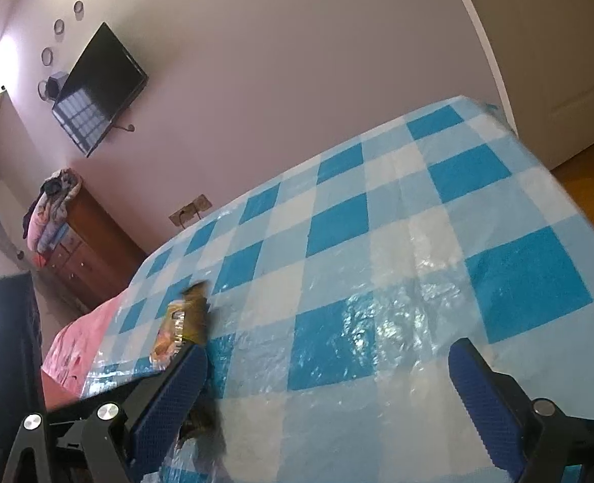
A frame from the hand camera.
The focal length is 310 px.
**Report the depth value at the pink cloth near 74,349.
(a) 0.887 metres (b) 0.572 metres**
(a) 0.887 metres

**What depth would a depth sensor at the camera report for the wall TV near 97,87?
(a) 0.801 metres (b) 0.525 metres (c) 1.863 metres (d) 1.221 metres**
(d) 1.221 metres

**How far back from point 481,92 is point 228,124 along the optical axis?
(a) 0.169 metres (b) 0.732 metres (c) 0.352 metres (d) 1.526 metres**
(c) 0.352 metres

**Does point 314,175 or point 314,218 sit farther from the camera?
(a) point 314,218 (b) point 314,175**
(b) point 314,175

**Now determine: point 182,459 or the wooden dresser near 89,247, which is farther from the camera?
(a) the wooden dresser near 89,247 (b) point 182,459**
(a) the wooden dresser near 89,247

